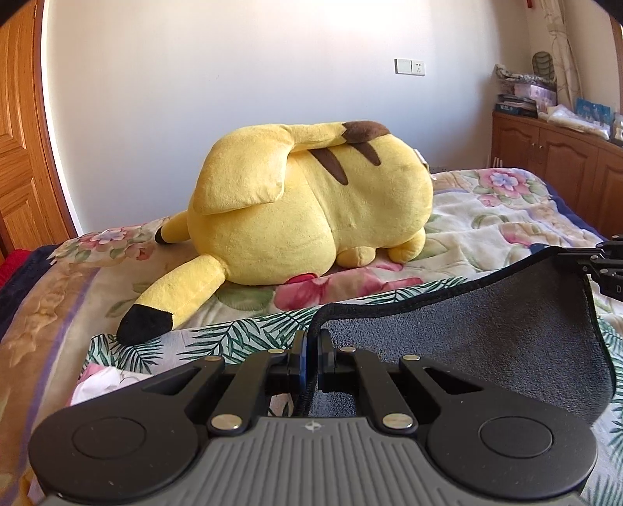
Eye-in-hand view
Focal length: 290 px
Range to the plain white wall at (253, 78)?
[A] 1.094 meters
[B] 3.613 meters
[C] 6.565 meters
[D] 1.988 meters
[A]

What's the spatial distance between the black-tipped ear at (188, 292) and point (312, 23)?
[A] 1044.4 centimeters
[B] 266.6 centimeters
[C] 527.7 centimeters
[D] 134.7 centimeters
[D]

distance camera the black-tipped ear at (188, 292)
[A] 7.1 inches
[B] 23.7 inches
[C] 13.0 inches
[C]

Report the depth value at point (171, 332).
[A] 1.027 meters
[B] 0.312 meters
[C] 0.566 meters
[B]

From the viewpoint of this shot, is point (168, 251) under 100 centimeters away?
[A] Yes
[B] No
[A]

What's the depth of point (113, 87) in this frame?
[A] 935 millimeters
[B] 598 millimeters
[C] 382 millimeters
[A]

